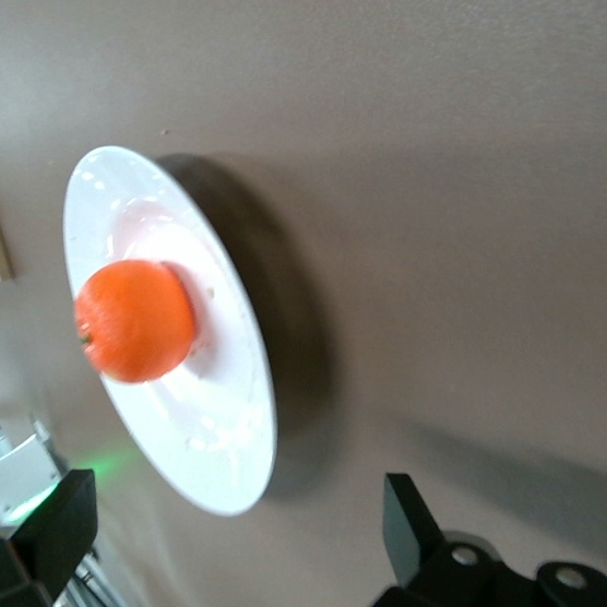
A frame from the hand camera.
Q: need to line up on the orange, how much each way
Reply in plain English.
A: 6.2 cm to the left and 4.1 cm up.
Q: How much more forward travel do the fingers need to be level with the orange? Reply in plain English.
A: The orange is 9.8 cm ahead.
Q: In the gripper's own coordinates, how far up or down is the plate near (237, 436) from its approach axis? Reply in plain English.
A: You'd move 2.2 cm down.
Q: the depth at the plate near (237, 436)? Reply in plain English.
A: Approximately 26.2 cm.
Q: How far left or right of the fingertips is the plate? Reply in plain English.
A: I'd say 0.9 cm to the left.
